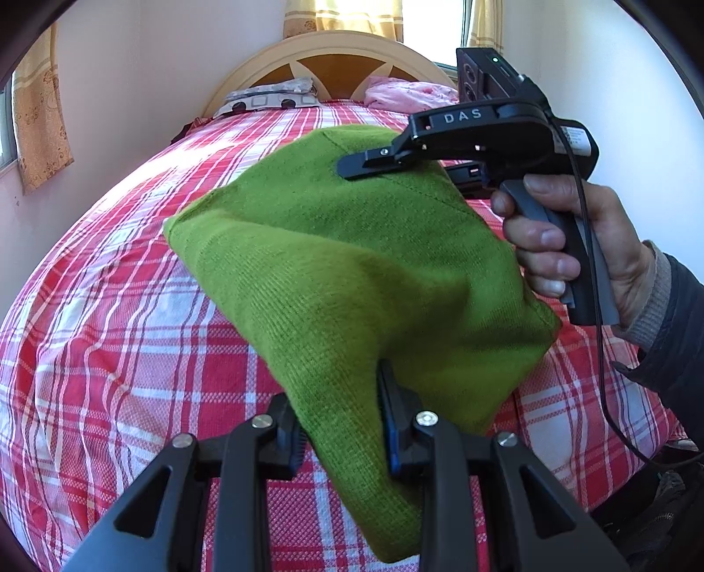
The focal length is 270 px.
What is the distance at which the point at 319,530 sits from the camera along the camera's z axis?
11.0cm

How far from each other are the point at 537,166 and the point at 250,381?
0.228 m

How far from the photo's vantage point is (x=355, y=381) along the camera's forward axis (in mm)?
88

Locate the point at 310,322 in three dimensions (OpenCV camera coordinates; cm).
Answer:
(-1.2, 0.8, 9.6)

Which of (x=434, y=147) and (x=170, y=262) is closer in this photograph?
(x=434, y=147)

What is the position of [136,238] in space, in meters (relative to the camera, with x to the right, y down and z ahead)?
(-0.285, -0.086, 0.285)

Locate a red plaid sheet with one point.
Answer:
(110, 330)

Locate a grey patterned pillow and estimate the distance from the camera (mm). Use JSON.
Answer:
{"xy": [273, 97], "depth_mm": 1120}

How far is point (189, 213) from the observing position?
0.198 m

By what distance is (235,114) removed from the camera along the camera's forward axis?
1.098 m

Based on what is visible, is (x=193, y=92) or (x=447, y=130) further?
(x=193, y=92)

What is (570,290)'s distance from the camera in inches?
5.32

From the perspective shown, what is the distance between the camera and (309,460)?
0.137 metres

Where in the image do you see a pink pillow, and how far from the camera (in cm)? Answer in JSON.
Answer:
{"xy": [409, 95], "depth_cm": 110.1}

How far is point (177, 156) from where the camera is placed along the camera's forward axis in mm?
563

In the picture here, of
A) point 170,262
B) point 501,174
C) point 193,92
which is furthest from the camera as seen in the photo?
point 193,92

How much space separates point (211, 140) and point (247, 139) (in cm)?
17.2

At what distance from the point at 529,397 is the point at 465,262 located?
114 mm

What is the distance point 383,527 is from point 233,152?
2.221 ft

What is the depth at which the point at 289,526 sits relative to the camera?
110 mm
